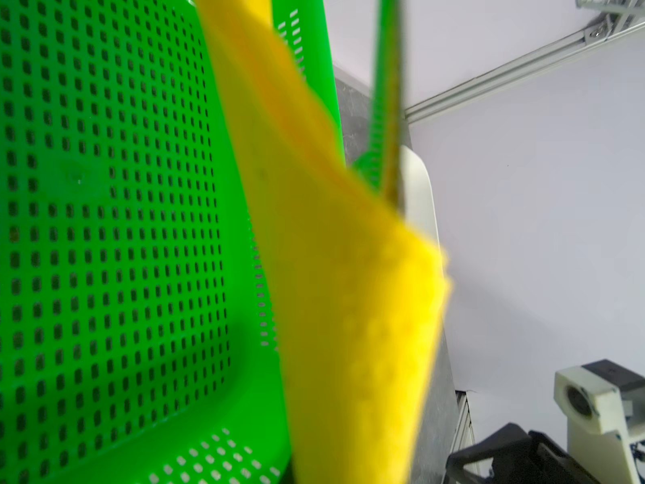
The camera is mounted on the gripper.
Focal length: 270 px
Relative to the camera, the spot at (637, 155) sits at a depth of 47.8 cm.
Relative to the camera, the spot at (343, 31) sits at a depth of 35.6 cm.
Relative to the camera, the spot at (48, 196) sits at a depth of 14.6 cm.
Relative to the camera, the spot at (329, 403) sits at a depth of 6.4 cm.
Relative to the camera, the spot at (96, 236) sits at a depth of 15.9 cm.
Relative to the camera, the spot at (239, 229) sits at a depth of 22.2 cm.
